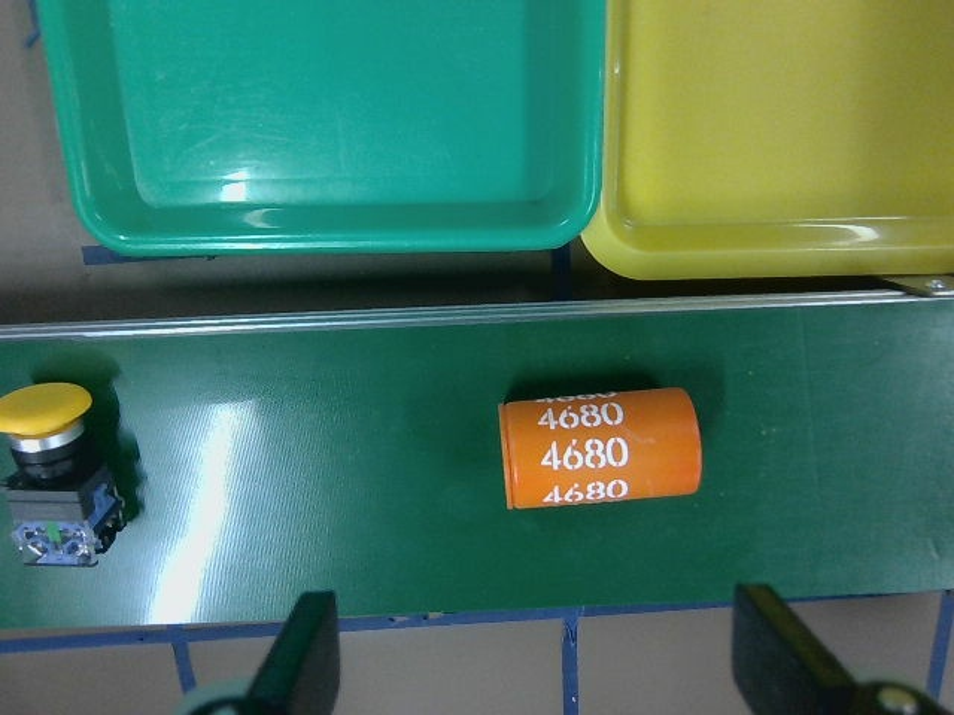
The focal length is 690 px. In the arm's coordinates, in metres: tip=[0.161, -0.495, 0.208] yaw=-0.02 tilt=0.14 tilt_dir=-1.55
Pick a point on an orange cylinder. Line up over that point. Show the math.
Orange cylinder: at (598, 447)
Where the gripper would land: (506, 416)
Gap right in the image ≈ 0.037 m
Gap up in the image ≈ -0.012 m
Image right, in the arm's axes = (cos(yaw), sin(yaw)) = (cos(-0.02), sin(-0.02)) = (1.000, -0.020)
Image up, in the arm's axes = (-sin(yaw), cos(yaw)) = (0.020, 1.000)
Move = gap right × image right + gap up × image up = 0.037 × (1.000, -0.020) + (-0.012) × (0.020, 1.000) = (0.037, -0.013) m
Target = tip + move = (0.161, -0.495) + (0.037, -0.013) = (0.198, -0.508) m
Distance to move = √(0.037² + (-0.013)²) = 0.039 m
Lined up already (within 0.02 m)? 0.039 ≥ 0.02, so no
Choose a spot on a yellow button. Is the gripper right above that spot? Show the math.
Yellow button: at (38, 410)
Where the gripper would land: (506, 416)
Gap right in the image ≈ -0.194 m
Gap up in the image ≈ 0.008 m
Image right, in the arm's axes = (cos(yaw), sin(yaw)) = (cos(-0.02), sin(-0.02)) = (1.000, -0.020)
Image up, in the arm's axes = (-sin(yaw), cos(yaw)) = (0.020, 1.000)
Move = gap right × image right + gap up × image up = -0.194 × (1.000, -0.020) + 0.008 × (0.020, 1.000) = (-0.194, 0.012) m
Target = tip + move = (0.161, -0.495) + (-0.194, 0.012) = (-0.033, -0.483) m
Distance to move = √((-0.194)² + 0.012²) = 0.194 m
Lined up (within 0.02 m)? 0.194 ≥ 0.02, so no
